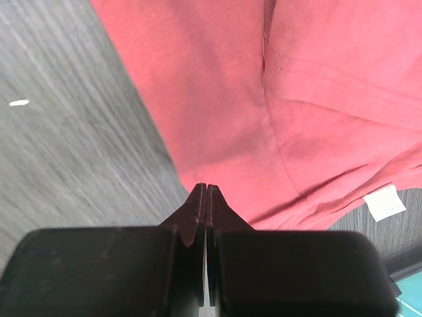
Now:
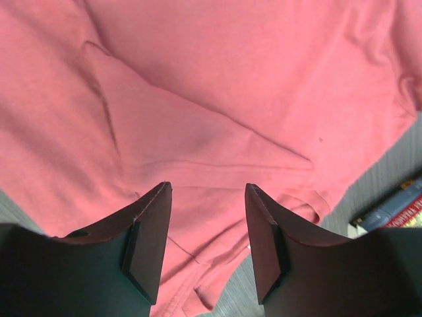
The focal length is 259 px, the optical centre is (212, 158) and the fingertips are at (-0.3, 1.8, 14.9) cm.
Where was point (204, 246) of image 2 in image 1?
[317, 187]
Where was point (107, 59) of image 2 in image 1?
out of view
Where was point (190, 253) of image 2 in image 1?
[299, 192]
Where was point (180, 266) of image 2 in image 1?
[285, 204]
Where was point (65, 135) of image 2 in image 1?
out of view
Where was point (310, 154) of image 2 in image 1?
out of view
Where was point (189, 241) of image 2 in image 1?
[304, 177]
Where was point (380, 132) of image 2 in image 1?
out of view
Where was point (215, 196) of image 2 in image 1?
[348, 127]
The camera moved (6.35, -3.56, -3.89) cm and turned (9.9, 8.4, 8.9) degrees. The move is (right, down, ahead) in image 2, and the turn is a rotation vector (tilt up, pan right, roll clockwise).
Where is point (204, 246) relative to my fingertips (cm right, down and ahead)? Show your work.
Same point in image 1: (317, 187)
Lens distortion: small
Without the rotation = (317, 187) rotated by (-9.9, -8.4, -8.9) degrees = (284, 217)
Parallax in x = 284 − 204 = 80 px
Pixels from centre = 284 − 212 = 72 px
Depth = (focal length × move right − pixels from centre × move ahead) ÷ parallax = (259 × 6.35 − 72 × (-3.89)) ÷ 80 = (1644.65 − (-280.08)) ÷ 80 = 1924.73 ÷ 80 = 24.1 cm
Right of the camera = (x − centre x) × depth ÷ focal length = (204 − 212) × 24.1 ÷ 259 = -0.7 cm
Down from the camera = (y − centre y) × depth ÷ focal length = (246 − 158) × 24.1 ÷ 259 = 8.2 cm
Offset = (right, down, depth) − fingertips = (-0.7, 8.2, 24.1) − (-0.3, 1.8, 14.9) = (-0.4, 6.4, 9.2) cm
Between the fingers? no
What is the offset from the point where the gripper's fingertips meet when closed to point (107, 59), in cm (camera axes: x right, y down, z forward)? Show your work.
Same point in image 1: out of view, so can't triangulate
Estimated depth ≈ 15.2 cm
Right of the camera = (x − centre x) × depth ÷ focal length = (107 − 212) × 15.2 ÷ 259 = -6.2 cm
Down from the camera = (y − centre y) × depth ÷ focal length = (59 − 158) × 15.2 ÷ 259 = -5.8 cm
Offset = (right, down, depth) − fingertips = (-6.2, -5.8, 15.2) − (-0.3, 1.8, 14.9) = (-5.9, -7.6, 0.3) cm
Between the fingers? no
